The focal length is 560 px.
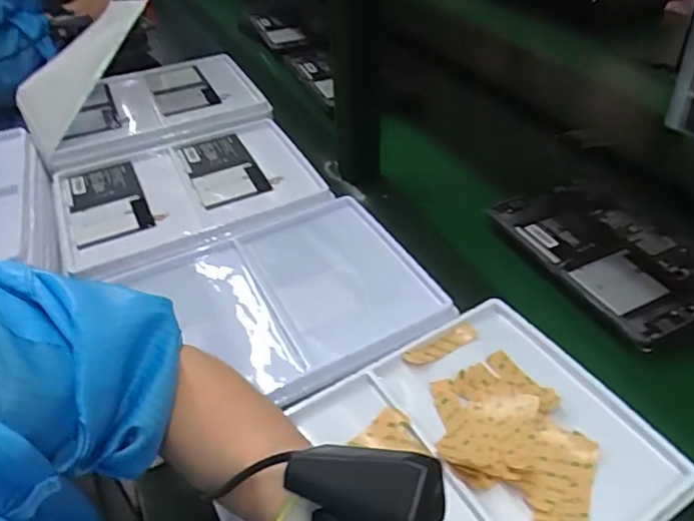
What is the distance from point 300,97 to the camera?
3.466 ft

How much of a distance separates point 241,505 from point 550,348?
0.322 m

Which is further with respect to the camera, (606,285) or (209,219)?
(209,219)

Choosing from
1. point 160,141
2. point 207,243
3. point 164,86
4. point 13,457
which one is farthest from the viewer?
point 164,86

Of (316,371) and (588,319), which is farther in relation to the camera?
(588,319)

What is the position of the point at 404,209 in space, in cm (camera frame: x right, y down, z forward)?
(7.6, -6.6, 73.3)

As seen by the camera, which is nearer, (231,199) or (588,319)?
(588,319)

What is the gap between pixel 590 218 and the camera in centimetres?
67.0

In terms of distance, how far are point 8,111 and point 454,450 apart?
0.958 m

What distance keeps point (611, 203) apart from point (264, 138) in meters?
0.505

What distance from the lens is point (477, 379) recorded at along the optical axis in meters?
0.500

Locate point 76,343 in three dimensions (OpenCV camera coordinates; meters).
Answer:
(-0.147, 0.045, 0.315)

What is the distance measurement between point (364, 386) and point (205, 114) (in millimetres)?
614

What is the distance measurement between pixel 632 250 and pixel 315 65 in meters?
0.731

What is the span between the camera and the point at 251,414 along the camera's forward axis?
0.346 m

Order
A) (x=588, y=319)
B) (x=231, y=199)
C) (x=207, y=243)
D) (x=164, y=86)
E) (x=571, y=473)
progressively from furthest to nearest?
(x=164, y=86)
(x=231, y=199)
(x=207, y=243)
(x=588, y=319)
(x=571, y=473)

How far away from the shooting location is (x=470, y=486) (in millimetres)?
429

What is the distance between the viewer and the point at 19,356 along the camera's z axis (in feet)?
0.956

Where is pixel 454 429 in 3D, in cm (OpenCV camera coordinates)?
(9.3, 14.6, 48.1)

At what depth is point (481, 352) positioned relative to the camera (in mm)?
530

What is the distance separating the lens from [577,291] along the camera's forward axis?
22.88 inches

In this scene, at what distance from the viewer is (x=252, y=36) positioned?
139.5cm

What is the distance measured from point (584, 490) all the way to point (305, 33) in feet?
3.797
